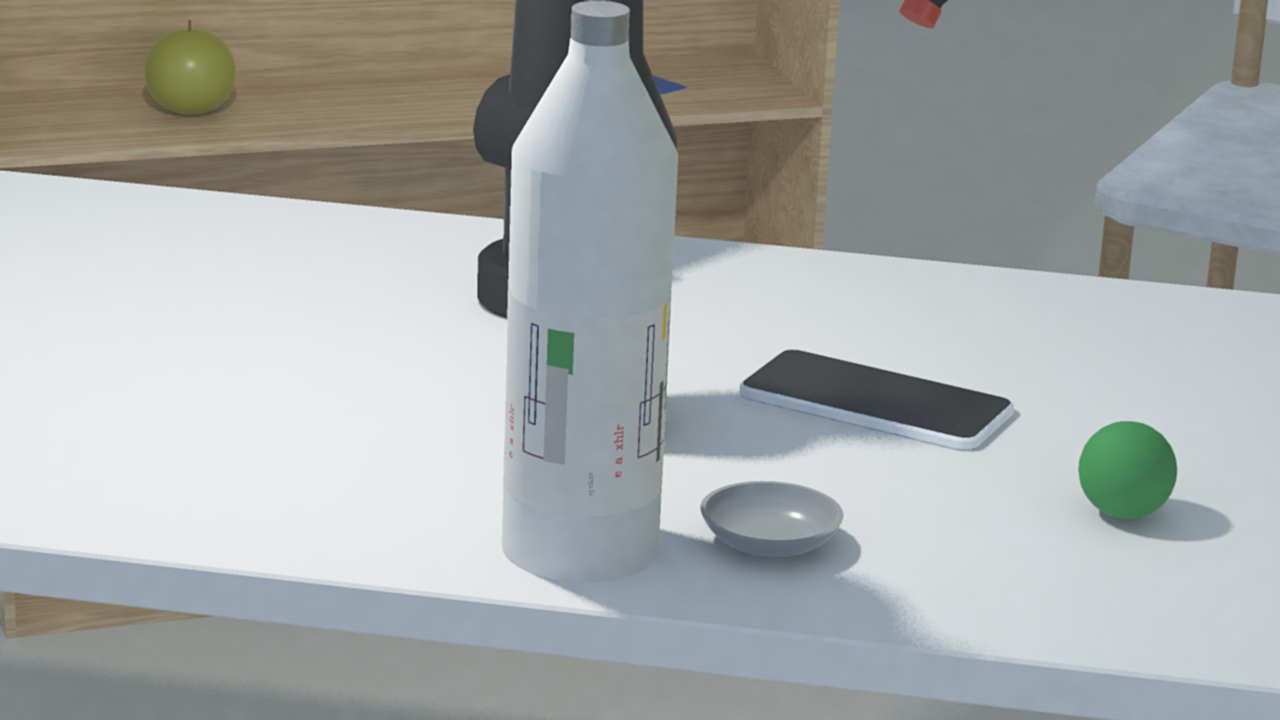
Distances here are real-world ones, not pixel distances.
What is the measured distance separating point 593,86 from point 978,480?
38.6 cm

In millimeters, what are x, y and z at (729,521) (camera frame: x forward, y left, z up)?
(1759, -51, -92)

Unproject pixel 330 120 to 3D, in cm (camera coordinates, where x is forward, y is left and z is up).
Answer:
(286.1, 28.5, 22.1)

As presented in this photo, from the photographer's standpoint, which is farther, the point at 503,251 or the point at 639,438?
the point at 503,251

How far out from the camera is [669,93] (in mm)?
2980

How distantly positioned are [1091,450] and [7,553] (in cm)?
61.4

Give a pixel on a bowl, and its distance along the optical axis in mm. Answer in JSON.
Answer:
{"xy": [771, 517], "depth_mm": 1769}

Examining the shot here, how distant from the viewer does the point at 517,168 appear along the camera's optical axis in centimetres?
163.1

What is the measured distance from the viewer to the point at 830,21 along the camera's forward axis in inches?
115.29

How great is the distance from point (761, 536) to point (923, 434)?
0.595ft

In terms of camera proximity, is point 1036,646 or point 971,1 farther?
point 971,1

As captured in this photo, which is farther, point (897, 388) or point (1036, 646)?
point (897, 388)

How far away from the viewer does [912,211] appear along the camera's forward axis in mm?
4116

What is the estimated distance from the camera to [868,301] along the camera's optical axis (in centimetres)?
210.4

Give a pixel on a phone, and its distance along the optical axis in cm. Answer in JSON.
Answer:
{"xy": [877, 399], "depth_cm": 192.6}

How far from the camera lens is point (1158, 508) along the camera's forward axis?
178.8 centimetres

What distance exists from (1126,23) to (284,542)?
347.8cm

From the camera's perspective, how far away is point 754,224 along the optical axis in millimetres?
3169

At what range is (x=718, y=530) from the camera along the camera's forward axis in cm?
171.8
